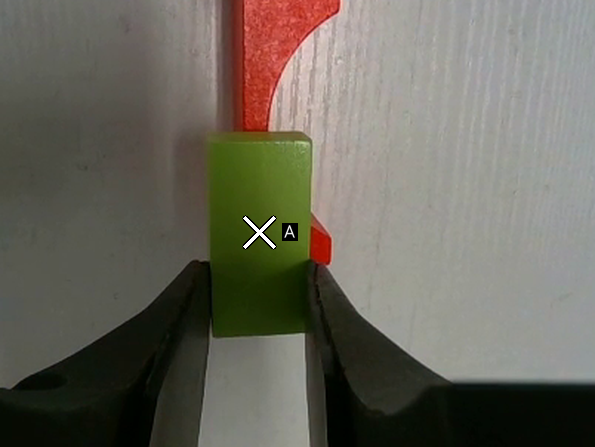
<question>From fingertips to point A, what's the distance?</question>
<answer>Approx. 14 mm</answer>
